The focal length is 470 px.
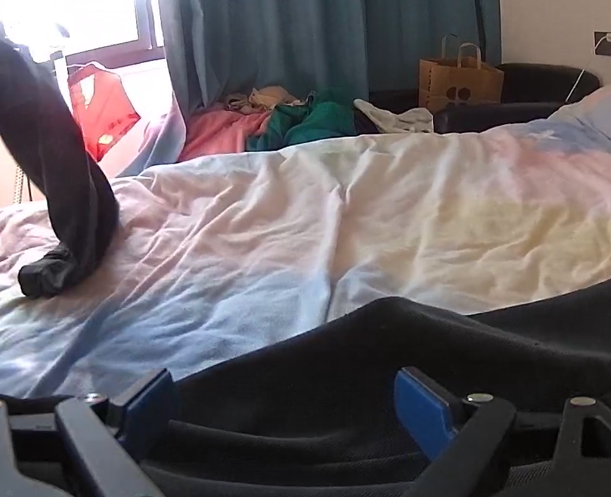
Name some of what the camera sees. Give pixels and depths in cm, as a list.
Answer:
- bed (403, 200): 57.1 cm

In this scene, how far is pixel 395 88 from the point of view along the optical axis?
1.79 metres

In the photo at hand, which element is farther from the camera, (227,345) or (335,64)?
(335,64)

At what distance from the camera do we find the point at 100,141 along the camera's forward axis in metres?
1.34

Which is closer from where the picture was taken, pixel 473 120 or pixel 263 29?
pixel 473 120

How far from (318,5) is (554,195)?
1368 mm

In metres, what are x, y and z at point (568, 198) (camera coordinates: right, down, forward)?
(0.344, -0.067, 0.549)

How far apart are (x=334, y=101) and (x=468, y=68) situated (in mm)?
622

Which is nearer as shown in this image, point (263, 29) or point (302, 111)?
point (302, 111)

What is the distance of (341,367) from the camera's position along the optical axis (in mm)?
249

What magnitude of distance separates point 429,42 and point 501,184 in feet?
4.68

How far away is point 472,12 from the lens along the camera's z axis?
5.815 ft

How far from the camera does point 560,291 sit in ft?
1.23

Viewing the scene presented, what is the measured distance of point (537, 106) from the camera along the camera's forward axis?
1189mm

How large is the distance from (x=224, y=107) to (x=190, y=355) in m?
1.33

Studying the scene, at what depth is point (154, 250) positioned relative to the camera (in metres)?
0.48

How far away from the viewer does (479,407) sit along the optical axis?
9.1 centimetres

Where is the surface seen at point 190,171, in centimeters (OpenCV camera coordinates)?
(-16.4, -11.1, 65.7)
